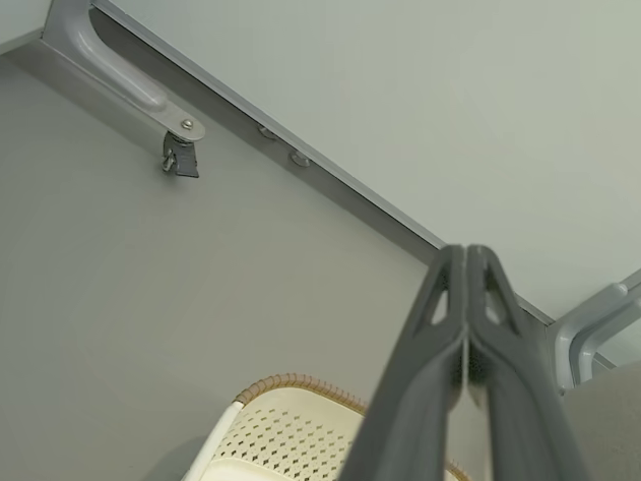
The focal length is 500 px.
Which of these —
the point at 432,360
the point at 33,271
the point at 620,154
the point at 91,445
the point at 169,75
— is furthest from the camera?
the point at 169,75

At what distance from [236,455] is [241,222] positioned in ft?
1.09

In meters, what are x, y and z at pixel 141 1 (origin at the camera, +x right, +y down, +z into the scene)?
(-0.239, -0.328, 0.748)

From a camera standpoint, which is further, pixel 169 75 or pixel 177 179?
pixel 169 75

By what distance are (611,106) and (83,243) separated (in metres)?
0.70

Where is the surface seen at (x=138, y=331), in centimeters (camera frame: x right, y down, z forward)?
(-19.0, 9.8, 60.2)

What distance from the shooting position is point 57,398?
20.74 inches

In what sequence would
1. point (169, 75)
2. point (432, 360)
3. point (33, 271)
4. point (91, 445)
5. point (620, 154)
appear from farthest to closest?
point (169, 75) → point (620, 154) → point (33, 271) → point (91, 445) → point (432, 360)

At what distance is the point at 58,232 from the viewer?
0.62m

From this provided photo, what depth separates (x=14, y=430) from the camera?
0.50m

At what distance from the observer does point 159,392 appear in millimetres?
572

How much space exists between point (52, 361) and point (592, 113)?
71.5 centimetres

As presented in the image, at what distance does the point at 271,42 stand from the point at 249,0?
2.31 inches

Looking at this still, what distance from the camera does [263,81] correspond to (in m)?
0.77

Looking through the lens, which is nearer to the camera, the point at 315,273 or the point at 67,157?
the point at 67,157

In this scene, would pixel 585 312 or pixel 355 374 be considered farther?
pixel 585 312

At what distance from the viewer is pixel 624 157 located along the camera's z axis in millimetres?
675

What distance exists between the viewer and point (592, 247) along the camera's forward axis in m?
0.79

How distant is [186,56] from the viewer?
784 mm

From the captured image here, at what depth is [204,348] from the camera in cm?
62.4

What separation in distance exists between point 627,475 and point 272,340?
47.4 cm

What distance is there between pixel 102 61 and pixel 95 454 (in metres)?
0.45

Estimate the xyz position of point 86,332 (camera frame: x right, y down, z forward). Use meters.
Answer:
(-0.231, 0.093, 0.576)
